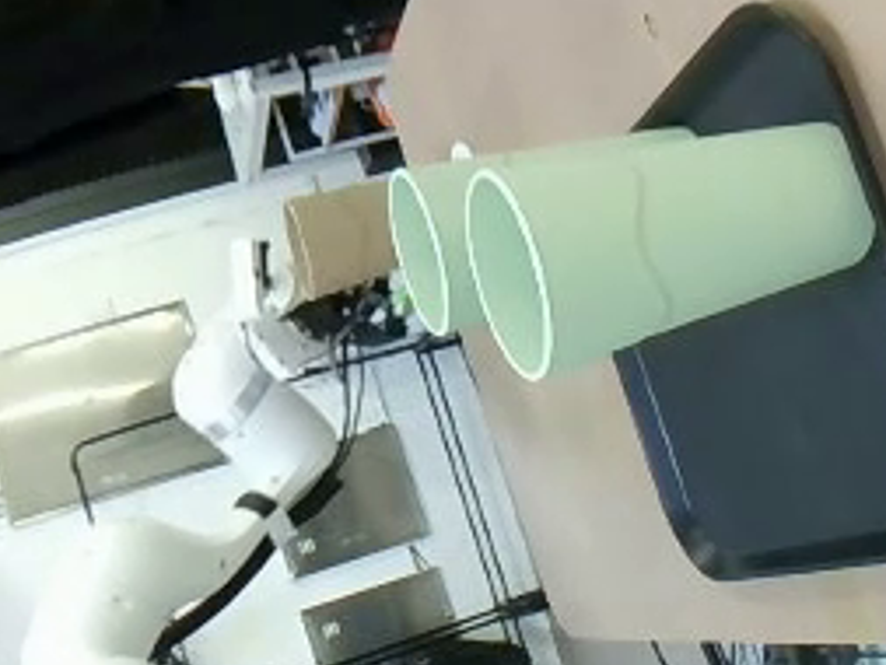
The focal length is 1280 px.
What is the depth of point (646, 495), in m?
0.892
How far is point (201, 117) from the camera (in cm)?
422.3
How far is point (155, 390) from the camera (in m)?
4.043
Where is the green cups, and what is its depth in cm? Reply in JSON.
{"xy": [674, 239], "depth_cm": 48.6}
